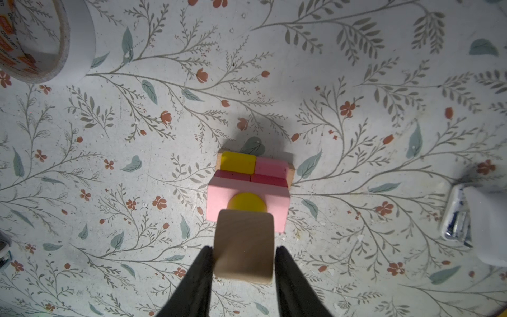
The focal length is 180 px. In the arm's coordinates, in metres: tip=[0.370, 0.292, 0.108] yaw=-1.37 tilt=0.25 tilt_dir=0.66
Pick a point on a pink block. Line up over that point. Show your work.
Pink block: pixel (273, 167)
Where the gripper would land: (242, 256)
Gap right in the image ≈ 0.019 m
Gap up in the image ≈ 0.025 m
Image right, in the arm's axes = (cos(yaw), sin(yaw)) = (cos(-1.37), sin(-1.37)) = (0.199, -0.980)
Image up, in the arm's axes = (-sin(yaw), cos(yaw)) = (0.980, 0.199)
Move = gap right × image right + gap up × image up = 0.019 × (0.199, -0.980) + 0.025 × (0.980, 0.199) = (0.028, -0.014) m
New position = tip + move = (0.370, 0.292) + (0.028, -0.014) = (0.398, 0.278) m
Distance to move = √(0.028² + (-0.014)²) = 0.031 m
Lined up already (within 0.02 m)? 0.031 ≥ 0.02, so no
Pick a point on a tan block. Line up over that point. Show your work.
Tan block: pixel (243, 246)
Where the gripper would land: (242, 256)
Gap right in the image ≈ 0.001 m
Gap up in the image ≈ 0.011 m
Image right, in the arm's axes = (cos(yaw), sin(yaw)) = (cos(-1.37), sin(-1.37)) = (0.199, -0.980)
Image up, in the arm's axes = (-sin(yaw), cos(yaw)) = (0.980, 0.199)
Move = gap right × image right + gap up × image up = 0.001 × (0.199, -0.980) + 0.011 × (0.980, 0.199) = (0.011, 0.001) m
New position = tip + move = (0.370, 0.292) + (0.011, 0.001) = (0.381, 0.293) m
Distance to move = √(0.011² + 0.001²) = 0.011 m
Lined up already (within 0.02 m)? 0.011 < 0.02, so yes
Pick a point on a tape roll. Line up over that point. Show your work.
Tape roll: pixel (36, 67)
Where the gripper would land: (242, 256)
Gap right in the image ≈ -0.217 m
Gap up in the image ≈ 0.108 m
Image right, in the arm's axes = (cos(yaw), sin(yaw)) = (cos(-1.37), sin(-1.37)) = (0.199, -0.980)
Image up, in the arm's axes = (-sin(yaw), cos(yaw)) = (0.980, 0.199)
Move = gap right × image right + gap up × image up = -0.217 × (0.199, -0.980) + 0.108 × (0.980, 0.199) = (0.063, 0.234) m
New position = tip + move = (0.370, 0.292) + (0.063, 0.234) = (0.433, 0.526) m
Distance to move = √(0.063² + 0.234²) = 0.242 m
Lined up already (within 0.02 m)? 0.242 ≥ 0.02, so no
